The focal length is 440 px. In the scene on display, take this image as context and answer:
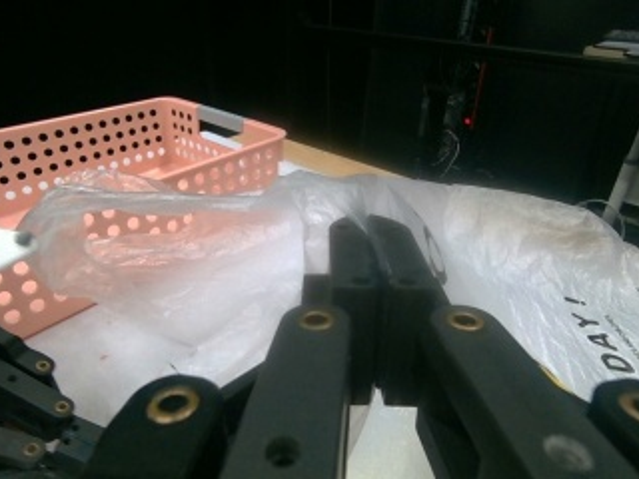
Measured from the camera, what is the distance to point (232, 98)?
139.1 centimetres

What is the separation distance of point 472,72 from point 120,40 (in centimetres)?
143.9

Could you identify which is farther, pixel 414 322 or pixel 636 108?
pixel 636 108

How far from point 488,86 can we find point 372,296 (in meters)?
2.00

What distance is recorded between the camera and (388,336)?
0.08 metres

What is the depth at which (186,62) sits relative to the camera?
47.37 inches

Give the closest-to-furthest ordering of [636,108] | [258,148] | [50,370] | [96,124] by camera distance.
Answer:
[50,370] < [258,148] < [96,124] < [636,108]

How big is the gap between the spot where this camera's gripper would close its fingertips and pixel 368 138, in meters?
1.50

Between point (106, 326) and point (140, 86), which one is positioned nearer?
point (106, 326)

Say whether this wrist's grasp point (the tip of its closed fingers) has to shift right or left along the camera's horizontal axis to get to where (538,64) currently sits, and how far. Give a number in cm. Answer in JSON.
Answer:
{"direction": "right", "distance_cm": 46.0}

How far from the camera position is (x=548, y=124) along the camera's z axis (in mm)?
1644

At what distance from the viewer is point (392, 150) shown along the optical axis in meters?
1.68

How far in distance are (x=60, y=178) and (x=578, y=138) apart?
1.67 m

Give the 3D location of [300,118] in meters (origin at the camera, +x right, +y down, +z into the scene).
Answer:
(-0.065, -0.426, 1.532)

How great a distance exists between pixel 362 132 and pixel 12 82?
1003 mm

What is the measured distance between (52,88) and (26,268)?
0.83 metres

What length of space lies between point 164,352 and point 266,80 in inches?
51.51

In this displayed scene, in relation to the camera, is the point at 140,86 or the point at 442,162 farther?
the point at 442,162

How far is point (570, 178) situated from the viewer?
1615 mm

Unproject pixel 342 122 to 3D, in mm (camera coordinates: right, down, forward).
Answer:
(84, -420, 1557)

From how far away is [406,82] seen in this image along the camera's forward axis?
1579 millimetres

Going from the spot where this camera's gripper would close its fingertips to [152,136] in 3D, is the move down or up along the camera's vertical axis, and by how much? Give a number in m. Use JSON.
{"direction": "up", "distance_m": 0.130}

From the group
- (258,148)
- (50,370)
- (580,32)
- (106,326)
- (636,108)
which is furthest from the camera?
(580,32)

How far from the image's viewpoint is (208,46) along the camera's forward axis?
49.18 inches

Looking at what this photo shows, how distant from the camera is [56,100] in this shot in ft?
3.11

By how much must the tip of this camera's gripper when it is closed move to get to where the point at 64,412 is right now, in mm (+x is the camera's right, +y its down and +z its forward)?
(-119, 66, 72)

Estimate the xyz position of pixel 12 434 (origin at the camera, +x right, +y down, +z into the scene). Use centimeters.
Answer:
(-11.7, 7.4, 16.8)
